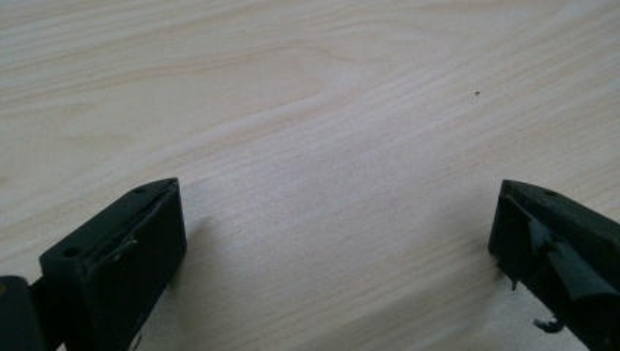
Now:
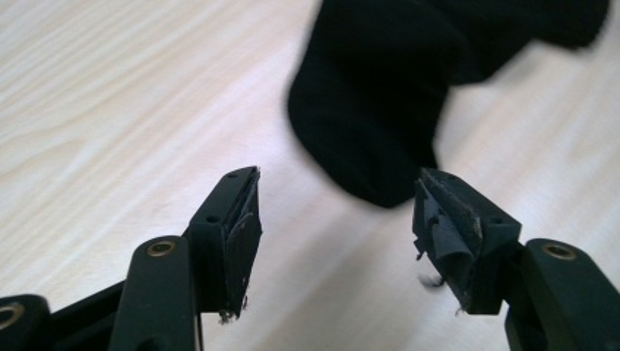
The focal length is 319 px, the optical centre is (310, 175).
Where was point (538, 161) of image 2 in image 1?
out of view
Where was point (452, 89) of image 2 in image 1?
out of view
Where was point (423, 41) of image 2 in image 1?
out of view
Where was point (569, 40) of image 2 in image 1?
out of view
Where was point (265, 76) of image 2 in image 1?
out of view
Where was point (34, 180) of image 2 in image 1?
[516, 17]
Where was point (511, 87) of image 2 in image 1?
out of view
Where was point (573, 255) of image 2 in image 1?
on the gripper
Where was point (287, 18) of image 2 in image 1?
out of view
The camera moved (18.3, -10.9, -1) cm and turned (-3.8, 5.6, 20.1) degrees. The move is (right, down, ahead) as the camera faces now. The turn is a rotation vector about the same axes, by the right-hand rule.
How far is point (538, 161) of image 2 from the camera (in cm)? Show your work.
In image 1: out of view, so can't triangulate
Estimated depth ~ 14.4 cm
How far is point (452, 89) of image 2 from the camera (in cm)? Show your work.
In image 1: out of view, so can't triangulate
Estimated depth ~ 16.1 cm
